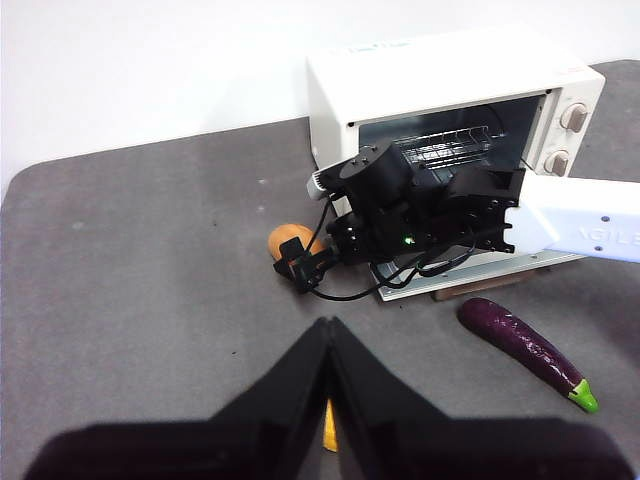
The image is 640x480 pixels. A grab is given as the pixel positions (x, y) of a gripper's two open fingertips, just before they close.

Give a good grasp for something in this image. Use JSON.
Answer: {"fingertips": [[492, 363], [553, 339]]}

